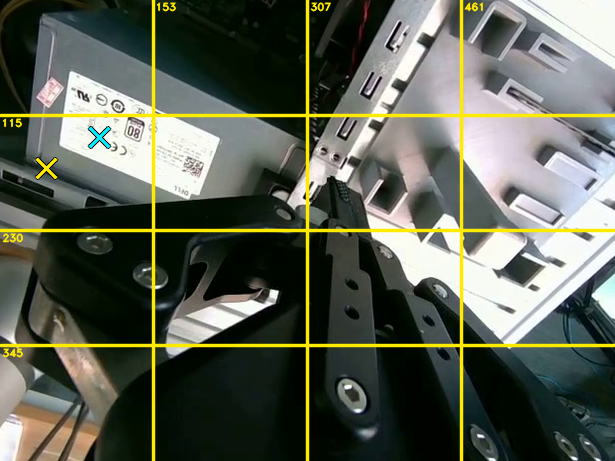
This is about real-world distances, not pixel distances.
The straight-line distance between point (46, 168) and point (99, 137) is 4 centimetres.
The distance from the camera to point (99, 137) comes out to 20 centimetres.
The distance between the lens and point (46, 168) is 21 centimetres.
